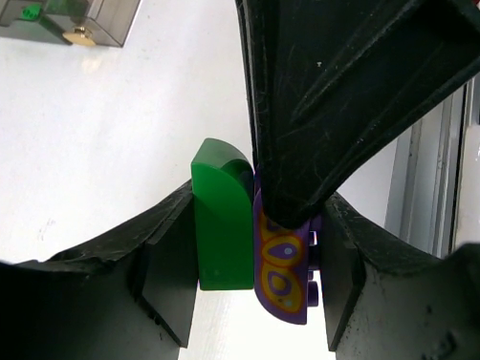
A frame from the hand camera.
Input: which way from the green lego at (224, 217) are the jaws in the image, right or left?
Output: right
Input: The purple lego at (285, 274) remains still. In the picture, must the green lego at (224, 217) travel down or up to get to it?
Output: down
